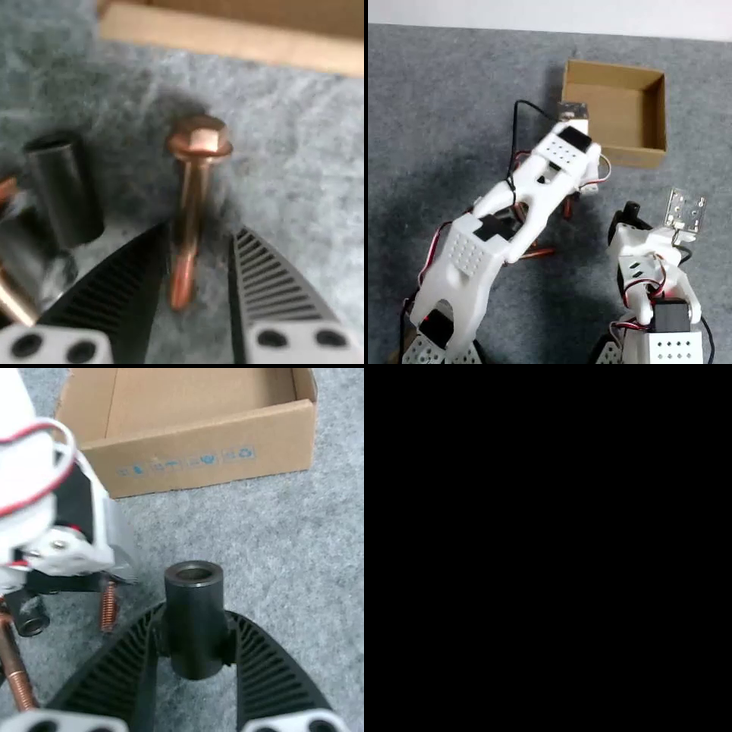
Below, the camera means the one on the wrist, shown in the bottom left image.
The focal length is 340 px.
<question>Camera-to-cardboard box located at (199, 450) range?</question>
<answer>19.5cm</answer>
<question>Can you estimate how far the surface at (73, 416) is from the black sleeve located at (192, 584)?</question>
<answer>18.0cm</answer>
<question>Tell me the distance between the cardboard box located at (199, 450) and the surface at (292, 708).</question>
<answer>15.0cm</answer>
